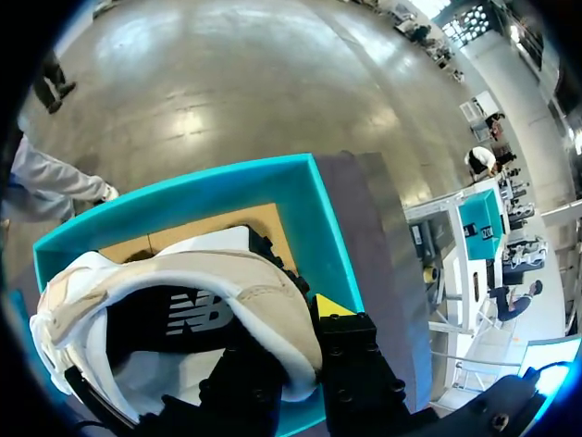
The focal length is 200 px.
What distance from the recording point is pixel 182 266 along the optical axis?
0.07 m

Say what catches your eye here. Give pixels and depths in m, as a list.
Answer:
- shoe [180, 275]: 0.072 m

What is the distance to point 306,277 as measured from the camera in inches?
10.84

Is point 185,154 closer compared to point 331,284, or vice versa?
point 331,284

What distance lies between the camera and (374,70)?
6.788 ft

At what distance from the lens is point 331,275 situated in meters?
0.21

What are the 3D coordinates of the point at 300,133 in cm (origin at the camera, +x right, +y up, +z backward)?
(6.2, 62.9, -135.2)

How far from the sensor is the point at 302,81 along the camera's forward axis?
1.50m

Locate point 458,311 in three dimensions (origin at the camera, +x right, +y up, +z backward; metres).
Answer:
(1.912, -1.068, -1.420)

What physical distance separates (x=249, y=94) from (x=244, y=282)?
1.59 meters

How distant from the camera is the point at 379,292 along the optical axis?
35.7 cm

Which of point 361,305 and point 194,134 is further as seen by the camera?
point 194,134

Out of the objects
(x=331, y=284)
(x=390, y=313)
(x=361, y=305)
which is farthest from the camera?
(x=390, y=313)

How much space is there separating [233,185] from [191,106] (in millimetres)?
1370

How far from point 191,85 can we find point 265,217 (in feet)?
5.05

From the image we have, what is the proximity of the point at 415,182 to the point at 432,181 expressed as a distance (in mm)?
424

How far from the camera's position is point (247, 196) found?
0.24 metres

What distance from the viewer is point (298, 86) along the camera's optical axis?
4.808 ft
